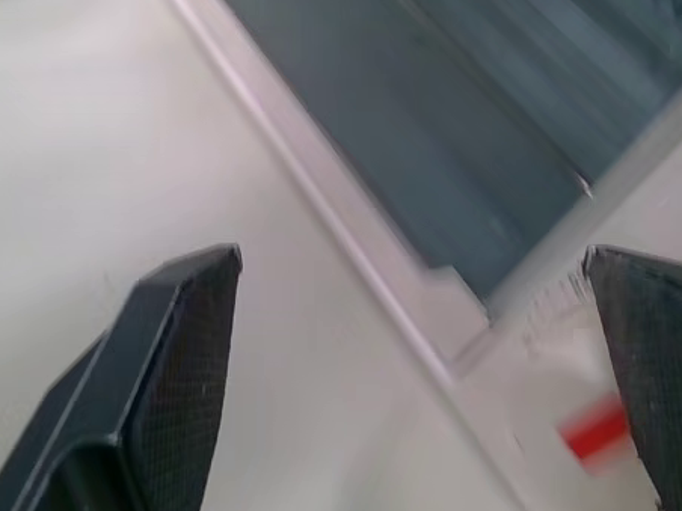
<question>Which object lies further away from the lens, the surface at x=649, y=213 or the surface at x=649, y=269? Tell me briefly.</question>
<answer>The surface at x=649, y=213 is the more distant one.</answer>
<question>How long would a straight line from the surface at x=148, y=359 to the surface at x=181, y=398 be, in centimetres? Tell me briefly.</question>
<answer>Estimated: 0.9 cm.</answer>
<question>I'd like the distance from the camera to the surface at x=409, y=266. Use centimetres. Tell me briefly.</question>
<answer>The camera is 18.7 cm from the surface at x=409, y=266.</answer>
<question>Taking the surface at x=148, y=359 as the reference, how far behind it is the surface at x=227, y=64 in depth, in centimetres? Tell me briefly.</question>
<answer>Around 15.7 cm deeper.</answer>
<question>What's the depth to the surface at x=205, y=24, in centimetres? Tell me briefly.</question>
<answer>The surface at x=205, y=24 sits about 22.6 cm away.</answer>
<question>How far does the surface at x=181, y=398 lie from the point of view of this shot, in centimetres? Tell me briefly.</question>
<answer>About 7.1 cm from the camera.</answer>
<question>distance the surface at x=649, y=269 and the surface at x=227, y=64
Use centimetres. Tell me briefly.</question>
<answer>About 17.8 cm apart.</answer>
